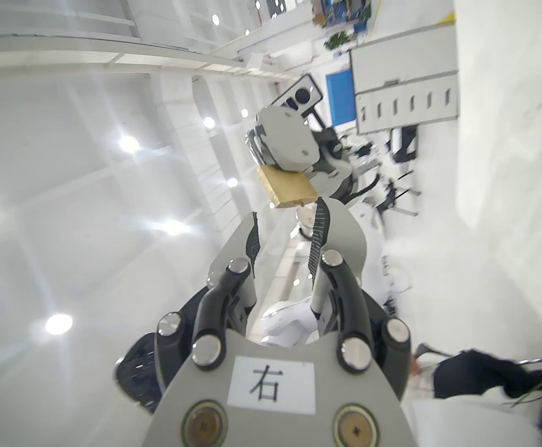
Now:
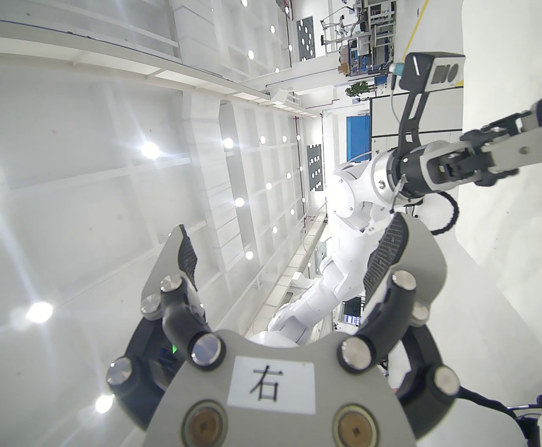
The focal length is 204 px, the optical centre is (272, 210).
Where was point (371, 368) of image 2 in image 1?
on the gripper
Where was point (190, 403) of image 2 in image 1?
on the gripper
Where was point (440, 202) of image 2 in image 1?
[437, 153]
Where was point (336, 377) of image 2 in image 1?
on the gripper
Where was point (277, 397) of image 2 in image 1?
on the gripper
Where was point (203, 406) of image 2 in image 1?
on the gripper
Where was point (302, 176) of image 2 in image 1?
hidden
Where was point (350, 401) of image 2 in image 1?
on the gripper
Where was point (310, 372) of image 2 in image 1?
on the gripper
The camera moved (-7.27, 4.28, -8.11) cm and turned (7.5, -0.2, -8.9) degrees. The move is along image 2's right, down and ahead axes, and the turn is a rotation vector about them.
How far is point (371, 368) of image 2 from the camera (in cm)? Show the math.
In image 1: it moves with the camera, so can't triangulate
Estimated depth ≈ 6.2 cm
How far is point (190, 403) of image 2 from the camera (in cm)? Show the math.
In image 1: it moves with the camera, so can't triangulate
Estimated depth ≈ 5.5 cm
